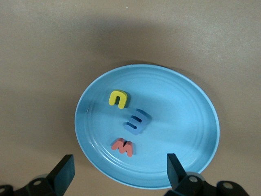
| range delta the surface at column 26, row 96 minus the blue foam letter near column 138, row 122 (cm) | 4 |
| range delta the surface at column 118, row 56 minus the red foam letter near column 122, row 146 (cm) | -4 |
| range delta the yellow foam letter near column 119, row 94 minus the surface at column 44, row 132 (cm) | -7 |
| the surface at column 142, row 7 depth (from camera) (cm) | 18 |
